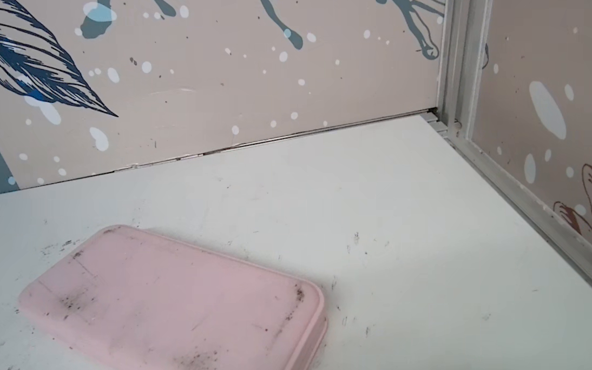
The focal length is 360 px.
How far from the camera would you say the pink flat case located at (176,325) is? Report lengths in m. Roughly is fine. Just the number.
0.21
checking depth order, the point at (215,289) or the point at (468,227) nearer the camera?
point at (215,289)
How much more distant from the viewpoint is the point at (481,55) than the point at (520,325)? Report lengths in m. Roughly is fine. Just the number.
0.23
